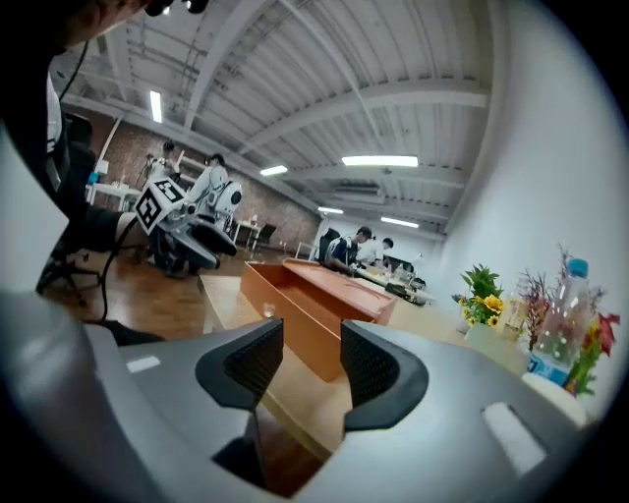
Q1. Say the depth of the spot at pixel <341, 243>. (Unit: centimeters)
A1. about 213.8 cm

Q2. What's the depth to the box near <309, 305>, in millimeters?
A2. about 305 mm

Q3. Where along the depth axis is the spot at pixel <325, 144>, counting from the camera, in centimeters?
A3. about 287.5 cm

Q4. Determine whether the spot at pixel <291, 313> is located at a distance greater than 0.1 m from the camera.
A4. yes

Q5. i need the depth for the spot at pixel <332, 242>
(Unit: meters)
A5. about 2.348 m

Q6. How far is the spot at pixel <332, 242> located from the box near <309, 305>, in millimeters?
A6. about 2077 mm

